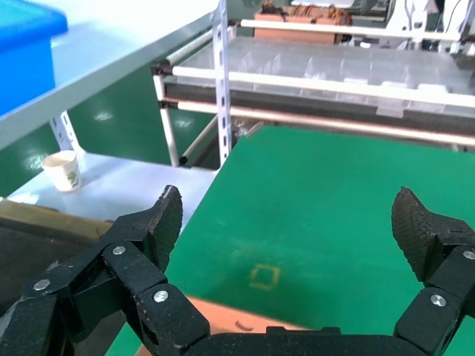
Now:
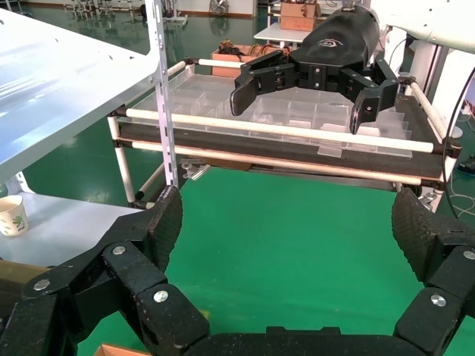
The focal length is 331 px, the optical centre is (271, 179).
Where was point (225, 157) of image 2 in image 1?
[275, 118]
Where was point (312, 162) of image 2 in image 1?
[371, 122]
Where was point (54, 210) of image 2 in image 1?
[104, 169]
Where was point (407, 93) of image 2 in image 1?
[470, 52]
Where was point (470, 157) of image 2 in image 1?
out of view
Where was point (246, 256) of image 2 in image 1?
[313, 213]
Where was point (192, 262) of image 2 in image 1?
[255, 217]
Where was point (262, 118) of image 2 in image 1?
[315, 76]
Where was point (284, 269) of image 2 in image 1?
[356, 227]
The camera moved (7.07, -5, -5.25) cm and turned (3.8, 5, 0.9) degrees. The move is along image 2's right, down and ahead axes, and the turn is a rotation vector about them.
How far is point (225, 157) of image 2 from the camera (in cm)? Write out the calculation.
Same point in image 1: (275, 118)
Lens distortion: small
Without the rotation = (275, 118) rotated by (-3.8, -5, -0.9) degrees = (245, 140)
Disparity in x = 245 - 225 = 20 px
Pixels from centre = 245 - 271 = -26 px
Depth = (focal length * move right - pixels from centre * move ahead) / disparity = (331 * 7.07 - (-26) * (-5.25)) / 20 = (2340.17 - 136.5) / 20 = 2203.67 / 20 = 110.2 cm
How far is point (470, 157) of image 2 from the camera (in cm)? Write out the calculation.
Same point in image 1: out of view, so can't triangulate
Estimated depth ~ 263.1 cm
